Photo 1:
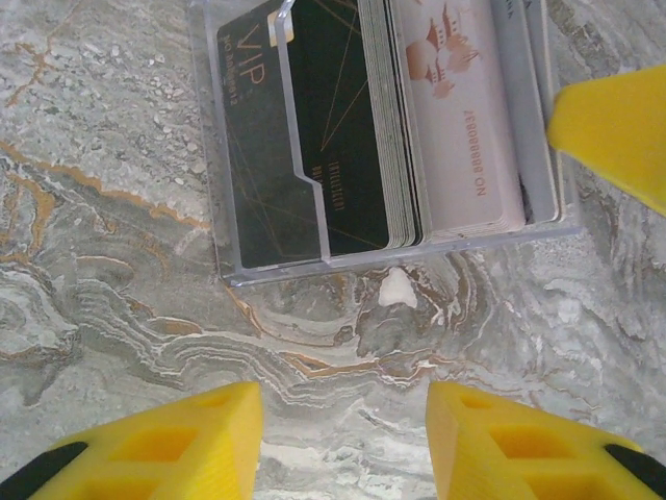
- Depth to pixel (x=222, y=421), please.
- 7.0 centimetres or so.
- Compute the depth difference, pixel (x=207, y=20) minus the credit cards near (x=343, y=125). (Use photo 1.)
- My estimate is 3.2 centimetres.
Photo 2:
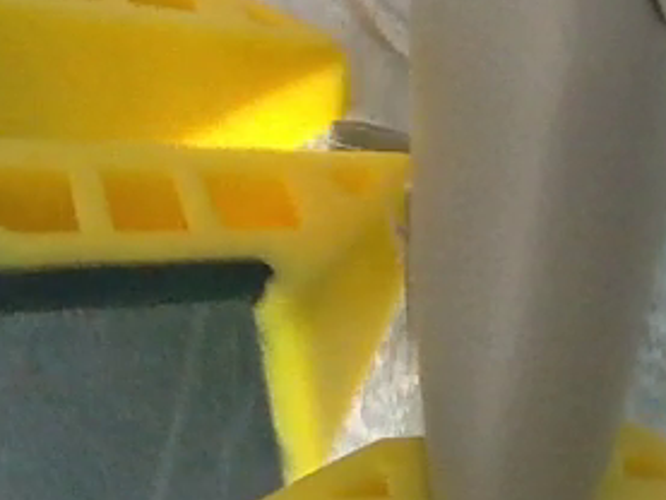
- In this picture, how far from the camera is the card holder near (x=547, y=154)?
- Approximately 5.8 centimetres.
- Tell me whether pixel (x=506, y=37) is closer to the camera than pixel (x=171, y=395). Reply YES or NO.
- YES.
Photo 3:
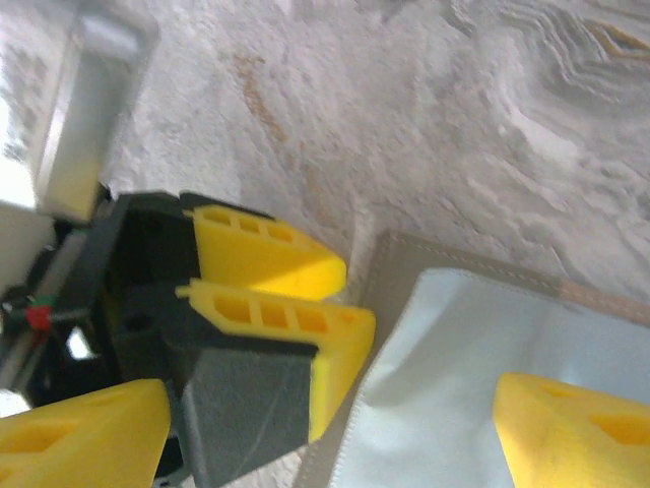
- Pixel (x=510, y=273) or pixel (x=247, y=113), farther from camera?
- I'd go with pixel (x=247, y=113).
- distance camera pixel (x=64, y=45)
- Pixel (x=64, y=45) sits about 7.2 centimetres away.
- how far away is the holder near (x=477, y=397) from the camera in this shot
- Maybe 11.7 centimetres.
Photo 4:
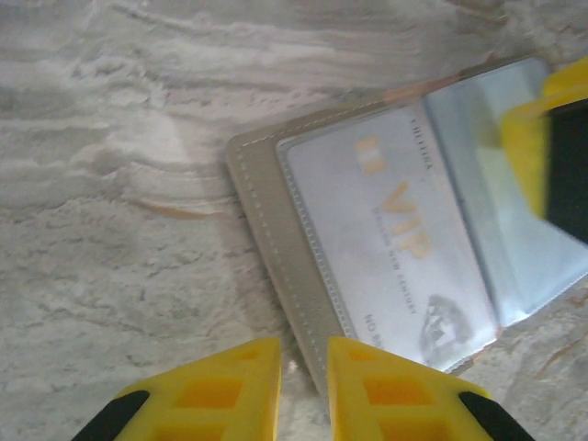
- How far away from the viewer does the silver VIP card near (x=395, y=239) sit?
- Looks like 12.4 centimetres.
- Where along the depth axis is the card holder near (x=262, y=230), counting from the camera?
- Depth: 11.4 centimetres.
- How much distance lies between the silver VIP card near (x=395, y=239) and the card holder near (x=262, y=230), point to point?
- My estimate is 4.6 centimetres.
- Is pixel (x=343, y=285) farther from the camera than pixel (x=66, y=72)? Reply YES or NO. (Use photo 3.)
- YES.
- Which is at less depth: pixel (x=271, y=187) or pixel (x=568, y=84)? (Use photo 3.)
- The closer one is pixel (x=568, y=84).
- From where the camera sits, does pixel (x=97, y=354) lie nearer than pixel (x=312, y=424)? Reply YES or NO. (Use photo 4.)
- YES.
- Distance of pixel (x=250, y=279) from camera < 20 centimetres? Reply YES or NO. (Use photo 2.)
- YES.
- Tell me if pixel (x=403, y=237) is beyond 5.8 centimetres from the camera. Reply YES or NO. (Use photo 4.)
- YES.
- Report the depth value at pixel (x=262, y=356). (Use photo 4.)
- 7.7 centimetres, roughly.
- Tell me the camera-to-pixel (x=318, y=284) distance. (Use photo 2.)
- The depth is 10.0 centimetres.
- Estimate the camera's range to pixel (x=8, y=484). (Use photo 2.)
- Somewhere near 9.7 centimetres.
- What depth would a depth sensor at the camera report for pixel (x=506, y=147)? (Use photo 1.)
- Maybe 12.9 centimetres.
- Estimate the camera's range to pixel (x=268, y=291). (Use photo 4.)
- Its depth is about 11.4 centimetres.
